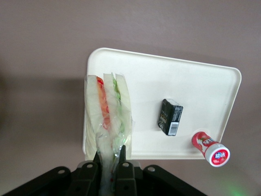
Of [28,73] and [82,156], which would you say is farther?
[82,156]

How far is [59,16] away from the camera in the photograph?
300 mm

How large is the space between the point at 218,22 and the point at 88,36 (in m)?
0.292

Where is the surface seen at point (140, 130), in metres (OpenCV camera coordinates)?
(0.023, 0.076, 0.405)

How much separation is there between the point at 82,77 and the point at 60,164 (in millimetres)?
230

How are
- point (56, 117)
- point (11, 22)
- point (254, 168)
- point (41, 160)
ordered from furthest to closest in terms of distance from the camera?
1. point (254, 168)
2. point (41, 160)
3. point (56, 117)
4. point (11, 22)

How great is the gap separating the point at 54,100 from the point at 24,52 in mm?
111

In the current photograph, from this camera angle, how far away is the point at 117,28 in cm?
32.5

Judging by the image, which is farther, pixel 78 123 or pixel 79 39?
pixel 78 123

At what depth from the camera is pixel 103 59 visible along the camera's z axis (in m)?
0.334

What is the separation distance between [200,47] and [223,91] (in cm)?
13.6

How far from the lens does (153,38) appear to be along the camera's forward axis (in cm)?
34.3

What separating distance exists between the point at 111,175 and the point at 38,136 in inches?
12.18

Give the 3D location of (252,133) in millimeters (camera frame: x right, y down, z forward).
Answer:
(367, 101, 478)

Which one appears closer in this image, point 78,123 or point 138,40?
point 138,40

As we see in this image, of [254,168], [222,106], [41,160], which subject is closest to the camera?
[41,160]

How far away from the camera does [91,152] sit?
169 millimetres

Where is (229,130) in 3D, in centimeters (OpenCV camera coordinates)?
(28.7, 8.9, 45.9)

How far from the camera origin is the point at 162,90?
38.2cm

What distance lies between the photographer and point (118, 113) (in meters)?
0.167

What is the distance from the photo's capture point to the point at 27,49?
1.009ft

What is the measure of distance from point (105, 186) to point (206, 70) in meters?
0.362

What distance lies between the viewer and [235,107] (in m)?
0.438
